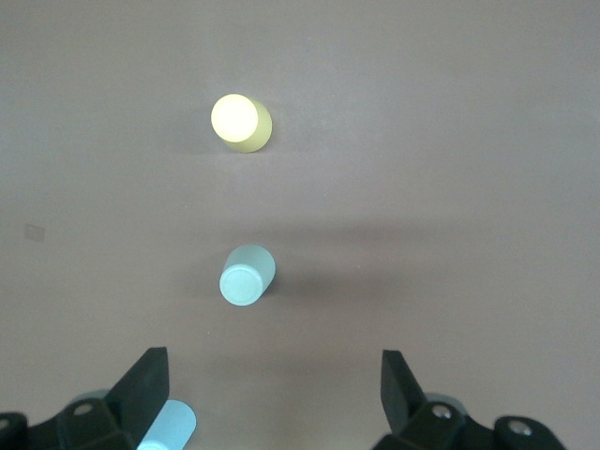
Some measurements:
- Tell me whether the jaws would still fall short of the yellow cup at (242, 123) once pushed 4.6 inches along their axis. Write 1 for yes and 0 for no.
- 1
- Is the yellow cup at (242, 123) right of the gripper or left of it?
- Confirmed: left.
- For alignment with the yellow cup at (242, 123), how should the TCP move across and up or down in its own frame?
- Move the gripper 2.3 inches left and 5.9 inches up.
